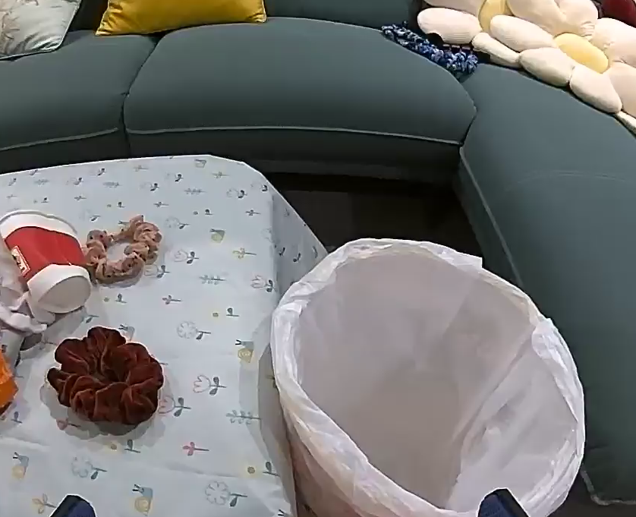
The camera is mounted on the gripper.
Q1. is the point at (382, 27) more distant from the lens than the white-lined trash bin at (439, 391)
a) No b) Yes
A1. b

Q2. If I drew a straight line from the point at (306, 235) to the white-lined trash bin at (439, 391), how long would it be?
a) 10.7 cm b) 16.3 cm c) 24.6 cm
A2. c

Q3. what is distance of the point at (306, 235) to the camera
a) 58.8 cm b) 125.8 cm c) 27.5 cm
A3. a

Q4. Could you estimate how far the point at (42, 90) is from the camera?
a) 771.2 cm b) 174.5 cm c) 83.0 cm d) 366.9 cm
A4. c

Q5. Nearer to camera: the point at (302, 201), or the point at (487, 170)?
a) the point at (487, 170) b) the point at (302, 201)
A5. a

